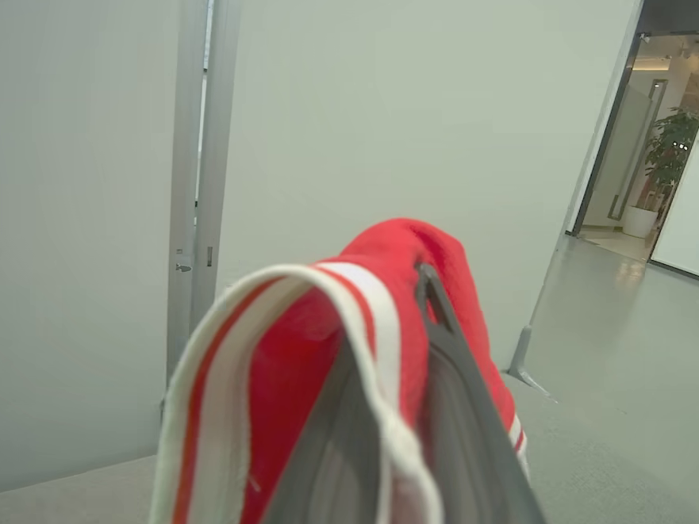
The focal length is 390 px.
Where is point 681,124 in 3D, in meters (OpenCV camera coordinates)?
(3.197, -1.336, 3.333)

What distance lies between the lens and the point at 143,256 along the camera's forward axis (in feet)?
1.988

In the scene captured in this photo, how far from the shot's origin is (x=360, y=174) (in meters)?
0.741

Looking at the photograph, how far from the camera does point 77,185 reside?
1.751ft

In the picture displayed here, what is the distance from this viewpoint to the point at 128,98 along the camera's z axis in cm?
52.5

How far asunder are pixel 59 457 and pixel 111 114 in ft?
1.797

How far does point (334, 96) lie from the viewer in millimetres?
663

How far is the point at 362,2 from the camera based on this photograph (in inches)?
24.65

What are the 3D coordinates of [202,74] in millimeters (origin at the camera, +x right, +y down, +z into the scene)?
(-205, -264, 558)

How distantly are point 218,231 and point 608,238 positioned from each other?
4.463 meters

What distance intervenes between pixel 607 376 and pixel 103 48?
1861 millimetres

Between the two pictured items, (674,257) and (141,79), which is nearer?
(141,79)

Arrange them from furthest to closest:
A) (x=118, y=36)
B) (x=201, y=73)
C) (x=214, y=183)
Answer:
1. (x=214, y=183)
2. (x=201, y=73)
3. (x=118, y=36)

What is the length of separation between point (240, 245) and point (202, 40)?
1.017ft

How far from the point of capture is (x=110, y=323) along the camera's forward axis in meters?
0.620

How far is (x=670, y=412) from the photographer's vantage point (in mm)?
1308

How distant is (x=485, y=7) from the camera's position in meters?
0.734

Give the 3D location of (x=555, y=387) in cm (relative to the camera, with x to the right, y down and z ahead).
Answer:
(76.6, 46.8, 137.3)

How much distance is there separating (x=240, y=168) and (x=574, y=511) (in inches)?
25.63

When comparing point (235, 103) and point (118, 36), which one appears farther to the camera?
point (235, 103)

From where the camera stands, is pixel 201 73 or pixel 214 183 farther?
pixel 214 183

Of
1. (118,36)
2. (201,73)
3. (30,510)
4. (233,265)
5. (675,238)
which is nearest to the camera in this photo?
(30,510)

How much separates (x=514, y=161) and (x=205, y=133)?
2.325 ft
